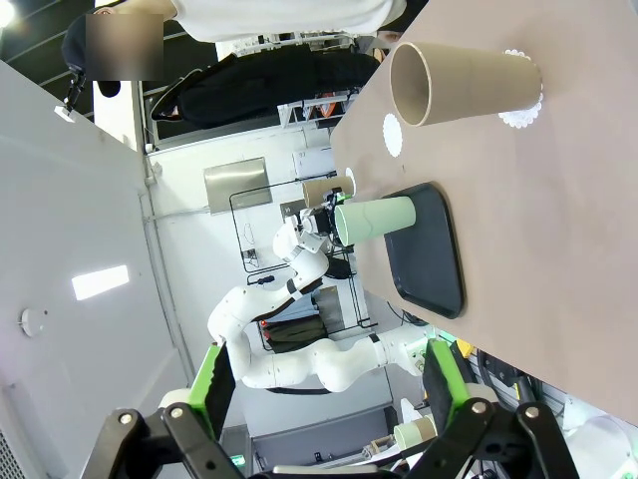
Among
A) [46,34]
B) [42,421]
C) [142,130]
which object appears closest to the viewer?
[42,421]

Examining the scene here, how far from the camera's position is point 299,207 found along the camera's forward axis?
4.336m

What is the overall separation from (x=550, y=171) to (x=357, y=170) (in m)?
0.753

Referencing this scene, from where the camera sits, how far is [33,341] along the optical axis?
1614mm

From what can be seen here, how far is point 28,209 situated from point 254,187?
2.774m

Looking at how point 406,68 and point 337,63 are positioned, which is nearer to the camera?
point 406,68

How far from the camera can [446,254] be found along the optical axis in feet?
2.109

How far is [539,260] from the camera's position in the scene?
0.399 m

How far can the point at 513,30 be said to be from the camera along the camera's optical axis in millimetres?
326

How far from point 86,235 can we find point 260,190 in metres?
2.202

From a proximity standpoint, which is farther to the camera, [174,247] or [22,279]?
[174,247]

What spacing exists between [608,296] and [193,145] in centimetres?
459.5

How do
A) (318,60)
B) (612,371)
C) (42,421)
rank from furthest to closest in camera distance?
(318,60) → (42,421) → (612,371)

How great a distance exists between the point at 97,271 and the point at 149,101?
8.618 feet

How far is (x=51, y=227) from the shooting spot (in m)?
2.053

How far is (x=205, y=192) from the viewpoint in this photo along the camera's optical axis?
4.280 metres

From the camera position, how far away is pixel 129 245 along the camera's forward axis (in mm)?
3456

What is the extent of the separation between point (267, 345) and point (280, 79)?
302.1 centimetres

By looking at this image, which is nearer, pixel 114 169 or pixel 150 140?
pixel 114 169

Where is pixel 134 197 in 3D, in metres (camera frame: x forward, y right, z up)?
(3.819, -2.209, 0.591)

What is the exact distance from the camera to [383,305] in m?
3.822

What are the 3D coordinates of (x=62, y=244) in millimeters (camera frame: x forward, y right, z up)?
(2177, -1916, 18)

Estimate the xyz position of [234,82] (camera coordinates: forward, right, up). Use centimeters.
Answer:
(218.7, -58.2, 110.1)
